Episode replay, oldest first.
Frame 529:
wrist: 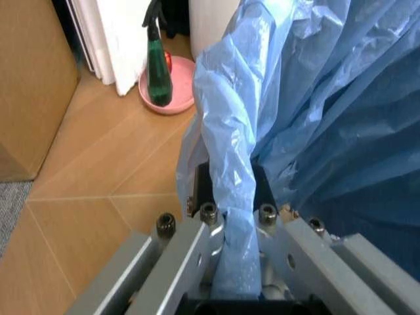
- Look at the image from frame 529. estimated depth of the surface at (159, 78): 61.4 cm
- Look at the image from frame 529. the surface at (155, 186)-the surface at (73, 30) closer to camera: the surface at (155, 186)
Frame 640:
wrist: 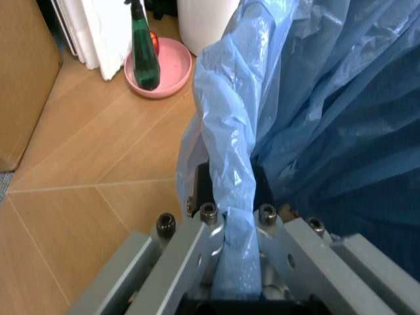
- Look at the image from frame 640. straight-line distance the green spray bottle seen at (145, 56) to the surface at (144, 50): 1.4 cm
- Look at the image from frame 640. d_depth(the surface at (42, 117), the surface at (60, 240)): 14.0 cm
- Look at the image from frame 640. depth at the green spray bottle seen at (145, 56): 58.4 cm
